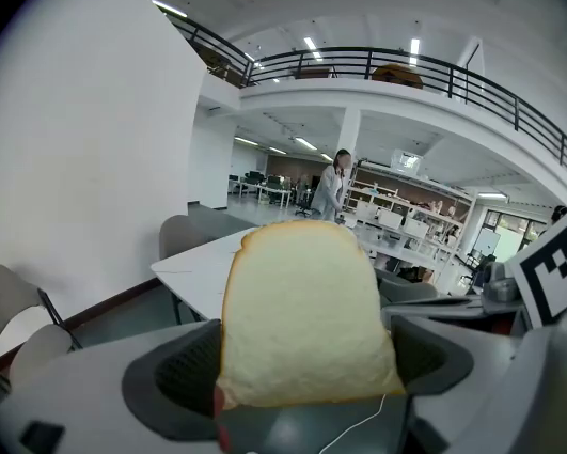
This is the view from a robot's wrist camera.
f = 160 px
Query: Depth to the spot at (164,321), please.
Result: The spot at (164,321) sits about 107.1 centimeters away.
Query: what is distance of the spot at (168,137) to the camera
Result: I'd say 113.6 centimeters.
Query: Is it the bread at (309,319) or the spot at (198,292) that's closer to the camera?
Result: The bread at (309,319), by the look of it.
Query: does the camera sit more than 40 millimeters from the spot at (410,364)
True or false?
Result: true
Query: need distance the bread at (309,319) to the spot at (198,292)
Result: Approximately 50.8 centimeters.
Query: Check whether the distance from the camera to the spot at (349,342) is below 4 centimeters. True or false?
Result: false
